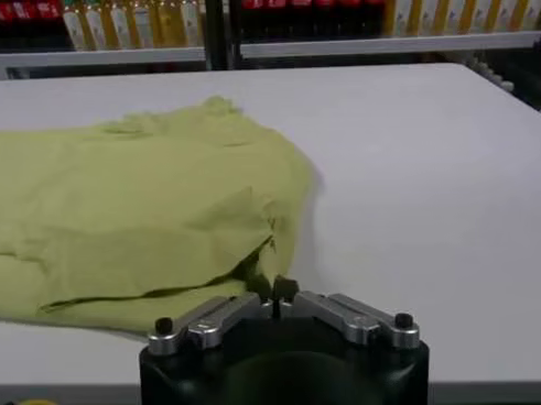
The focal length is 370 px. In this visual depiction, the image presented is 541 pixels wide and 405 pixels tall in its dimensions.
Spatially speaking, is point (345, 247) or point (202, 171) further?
point (202, 171)

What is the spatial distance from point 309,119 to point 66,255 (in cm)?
34.3

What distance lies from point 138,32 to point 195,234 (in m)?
1.067

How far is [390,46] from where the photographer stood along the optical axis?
1.103m

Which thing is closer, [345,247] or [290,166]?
[345,247]

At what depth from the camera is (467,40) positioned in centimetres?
108.0

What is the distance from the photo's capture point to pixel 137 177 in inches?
14.51

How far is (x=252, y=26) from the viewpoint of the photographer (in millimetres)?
1107

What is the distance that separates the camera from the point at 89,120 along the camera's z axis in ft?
1.700

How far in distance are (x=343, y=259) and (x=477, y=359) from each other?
4.23 inches

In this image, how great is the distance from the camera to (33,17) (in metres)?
1.097

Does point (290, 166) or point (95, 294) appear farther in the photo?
point (290, 166)

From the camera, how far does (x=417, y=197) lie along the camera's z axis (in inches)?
13.71

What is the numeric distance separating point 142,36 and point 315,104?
83.0cm

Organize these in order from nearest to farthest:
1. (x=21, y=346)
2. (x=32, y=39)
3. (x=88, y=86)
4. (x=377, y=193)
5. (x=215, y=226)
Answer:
(x=21, y=346), (x=215, y=226), (x=377, y=193), (x=88, y=86), (x=32, y=39)

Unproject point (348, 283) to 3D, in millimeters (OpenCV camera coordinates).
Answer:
(56, 58, 265)

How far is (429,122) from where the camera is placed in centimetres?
48.0

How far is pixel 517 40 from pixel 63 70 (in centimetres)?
153.7

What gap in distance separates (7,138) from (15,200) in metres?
0.171

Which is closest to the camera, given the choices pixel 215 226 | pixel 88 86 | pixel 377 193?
pixel 215 226

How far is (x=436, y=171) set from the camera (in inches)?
15.18

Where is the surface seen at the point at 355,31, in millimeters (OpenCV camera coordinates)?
(257, -519, 1115)

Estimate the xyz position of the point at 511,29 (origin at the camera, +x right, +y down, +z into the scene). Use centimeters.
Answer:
(70.9, -51.0, 108.6)
